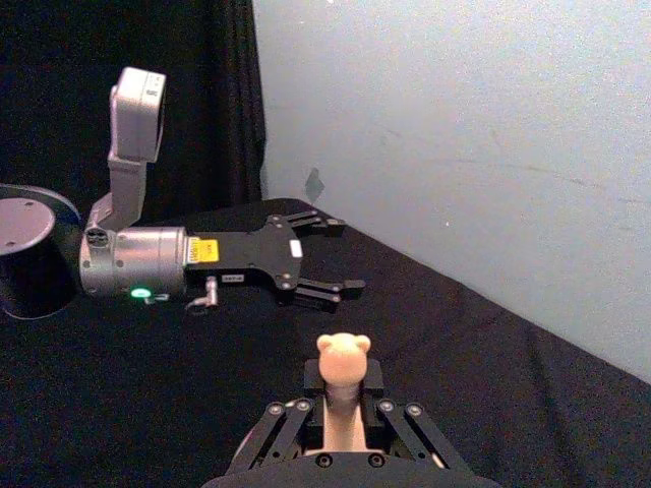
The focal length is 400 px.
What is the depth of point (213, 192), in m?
0.977
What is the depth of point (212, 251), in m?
0.334
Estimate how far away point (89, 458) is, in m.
0.301
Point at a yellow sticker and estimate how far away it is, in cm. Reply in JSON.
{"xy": [201, 249], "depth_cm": 33.3}
